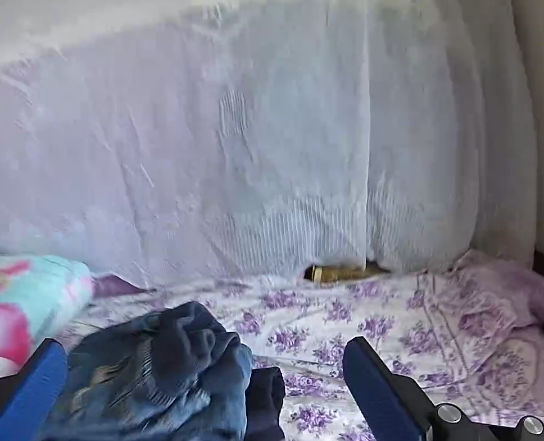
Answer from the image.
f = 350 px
I'd like the distance from the camera to the purple pillow near <496, 294>.
About 0.529 m.

I'd like the distance from the camera to the purple-flowered bed near <400, 356>.
About 0.518 m.

I'd like the distance from the camera to the surface at <482, 90>.
About 0.586 m.

I'd like the distance from the camera to the surface at <261, 93>.
About 0.592 m.

I'd like the distance from the camera to the surface at <271, 306>.
About 0.591 m.

I'd like the distance from the camera to the surface at <145, 207>.
About 0.662 m.

I'd like the distance from the camera to the surface at <411, 46>.
About 0.571 m.

Please report the distance between the lens and the surface at <76, 294>.
About 0.623 m.

